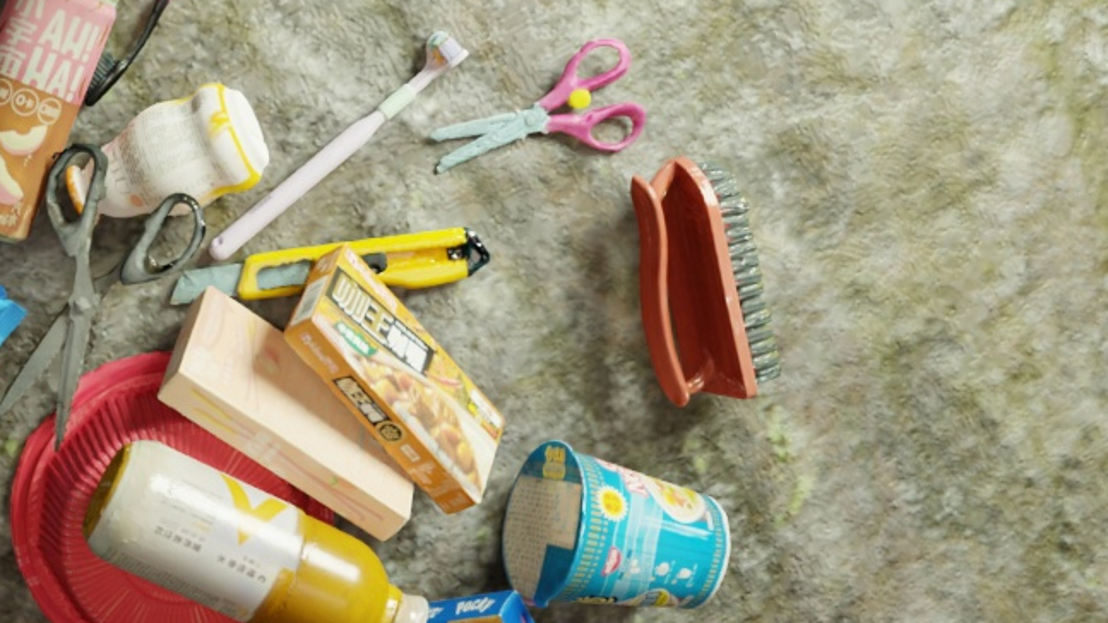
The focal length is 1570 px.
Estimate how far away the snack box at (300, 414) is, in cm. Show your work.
Opposite edges: (178, 337), (413, 490)
Physical span across the line of sight ≈ 16.0 cm
Apparent span = √((413 - 178)² + (490 - 337)²) = 280 px
Distance from the camera = focal length · physical span / apparent span = 1570 · 16.0 / 280 = 89.7 cm
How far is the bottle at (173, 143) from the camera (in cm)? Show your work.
Opposite edges: (100, 210), (268, 147)
Physical span across the line of sight ≈ 10.0 cm
Apparent span = √((268 - 100)² + (210 - 147)²) = 179 px
Distance from the camera = focal length · physical span / apparent span = 1570 · 10.0 / 179 = 87.7 cm
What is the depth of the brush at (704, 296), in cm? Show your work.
Opposite edges: (677, 156), (727, 397)
Physical span across the line of sight ≈ 14.6 cm
Apparent span = √((727 - 677)² + (397 - 156)²) = 246 px
Distance from the camera = focal length · physical span / apparent span = 1570 · 14.6 / 246 = 93.2 cm
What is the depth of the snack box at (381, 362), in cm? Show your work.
Opposite edges: (306, 276), (487, 480)
Physical span across the line of sight ≈ 15.6 cm
Apparent span = √((487 - 306)² + (480 - 276)²) = 273 px
Distance from the camera = focal length · physical span / apparent span = 1570 · 15.6 / 273 = 89.7 cm
